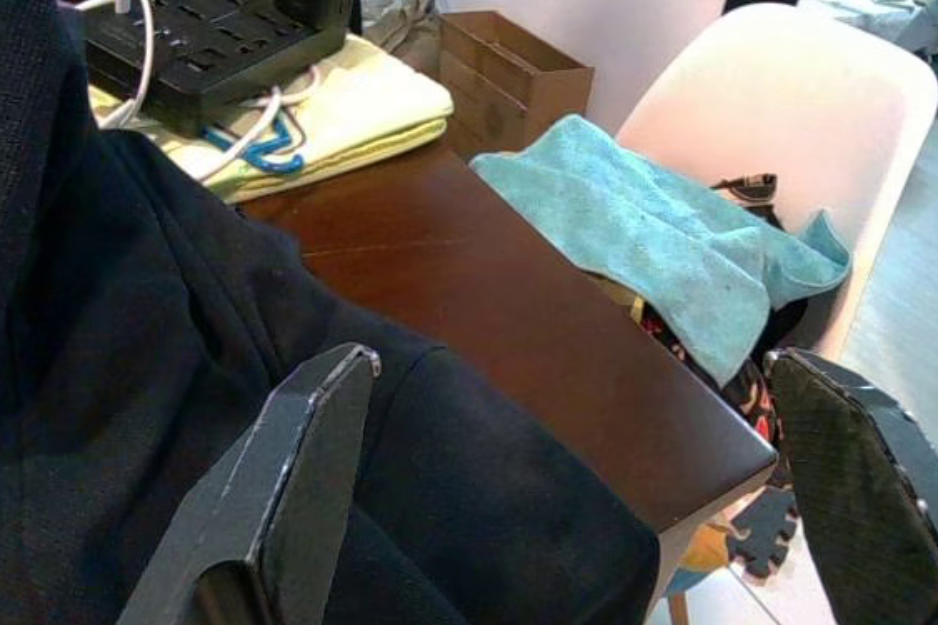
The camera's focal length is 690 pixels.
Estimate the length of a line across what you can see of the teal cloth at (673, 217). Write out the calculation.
Physical size ≈ 25.6 cm
Edge pixels: (558, 123), (781, 306)
Apparent size = √((781 − 558)² + (306 − 123)²) = 288 px
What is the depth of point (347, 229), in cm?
39.5
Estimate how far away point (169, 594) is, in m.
0.06
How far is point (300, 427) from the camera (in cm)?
8.2
